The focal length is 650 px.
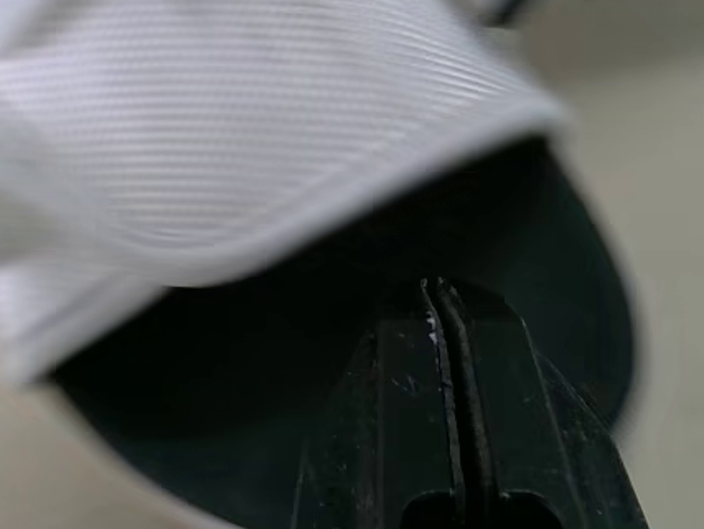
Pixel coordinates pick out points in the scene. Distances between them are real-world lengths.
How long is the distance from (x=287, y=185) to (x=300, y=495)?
1.65 inches

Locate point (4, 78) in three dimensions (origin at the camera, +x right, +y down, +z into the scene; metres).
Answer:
(-0.049, -0.027, 0.092)

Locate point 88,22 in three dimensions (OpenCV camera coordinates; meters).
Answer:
(-0.038, -0.035, 0.092)

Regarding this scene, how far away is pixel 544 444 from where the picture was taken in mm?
61

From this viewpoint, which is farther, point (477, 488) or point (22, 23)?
point (22, 23)

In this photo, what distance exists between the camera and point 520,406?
0.06 m

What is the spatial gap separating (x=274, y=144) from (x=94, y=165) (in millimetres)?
25

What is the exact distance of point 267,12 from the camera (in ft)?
0.30

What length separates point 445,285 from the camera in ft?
0.27

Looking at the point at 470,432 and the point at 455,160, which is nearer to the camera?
the point at 470,432

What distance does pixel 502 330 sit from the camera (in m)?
0.07

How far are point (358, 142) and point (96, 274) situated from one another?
0.137 feet

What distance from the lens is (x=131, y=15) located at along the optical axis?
3.67 inches

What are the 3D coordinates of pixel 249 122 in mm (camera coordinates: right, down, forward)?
(-14, -19, 88)

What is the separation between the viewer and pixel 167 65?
92 millimetres

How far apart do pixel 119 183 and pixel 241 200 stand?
1.7cm

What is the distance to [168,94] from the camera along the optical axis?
0.296 ft

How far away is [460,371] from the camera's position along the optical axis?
0.221 feet

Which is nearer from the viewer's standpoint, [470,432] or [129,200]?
[470,432]

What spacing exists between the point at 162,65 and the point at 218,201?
0.02m
